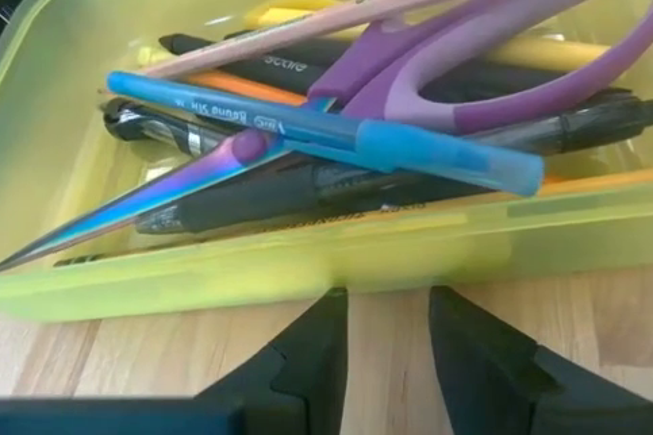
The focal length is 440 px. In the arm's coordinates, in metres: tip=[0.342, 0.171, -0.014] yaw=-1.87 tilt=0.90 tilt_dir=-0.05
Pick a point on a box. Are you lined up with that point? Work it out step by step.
Box: pixel (29, 165)
Spot straight below the gripper: (397, 313)
Offset right in the image ≈ -0.120 m
Offset up in the image ≈ 0.055 m
Image right, in the arm's axes = (cos(yaw), sin(yaw)) = (cos(-1.87), sin(-1.87)) = (-0.295, -0.956)
Image up, in the arm's axes = (-sin(yaw), cos(yaw)) = (0.956, -0.295)
Move = offset right * image right + offset up * image up = -0.120 * (-0.295, -0.956) + 0.055 * (0.956, -0.295) = (0.088, 0.098) m
New position = tip + move = (0.342, 0.171) + (0.088, 0.098) = (0.430, 0.269) m
Distance to move = sqrt(0.088^2 + 0.098^2) = 0.132 m
Lined up (within 0.02 m)? 0.132 >= 0.02, so no
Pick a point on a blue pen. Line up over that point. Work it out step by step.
Blue pen: pixel (377, 145)
Spot straight below the gripper: (397, 313)
Offset right in the image ≈ 0.005 m (measured in the arm's xy plane; from this camera angle, the point appears left of the landing spot)
Offset up in the image ≈ 0.021 m
Image right, in the arm's axes = (cos(yaw), sin(yaw)) = (cos(-1.87), sin(-1.87)) = (-0.295, -0.956)
Image up, in the arm's axes = (-sin(yaw), cos(yaw)) = (0.956, -0.295)
Move = offset right * image right + offset up * image up = 0.005 * (-0.295, -0.956) + 0.021 * (0.956, -0.295) = (0.019, -0.011) m
New position = tip + move = (0.342, 0.171) + (0.019, -0.011) = (0.361, 0.160) m
Distance to move = sqrt(0.019^2 + (-0.011)^2) = 0.022 m
Lined up before the move (within 0.02 m)? 0.022 >= 0.02, so no
